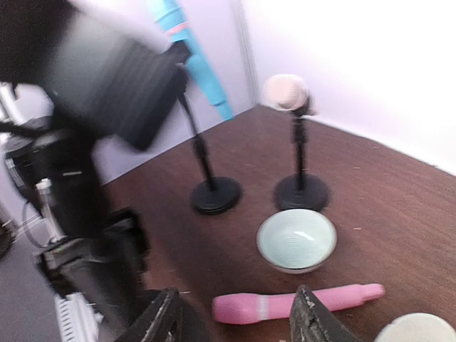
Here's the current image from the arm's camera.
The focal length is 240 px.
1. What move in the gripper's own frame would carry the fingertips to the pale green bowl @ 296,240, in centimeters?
right 10.1 cm, down 16.3 cm, forward 22.7 cm
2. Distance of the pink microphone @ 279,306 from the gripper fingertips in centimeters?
22.7 cm
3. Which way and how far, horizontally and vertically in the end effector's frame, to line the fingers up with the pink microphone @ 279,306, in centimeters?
right 6.0 cm, down 18.4 cm
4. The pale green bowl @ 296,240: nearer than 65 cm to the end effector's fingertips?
yes
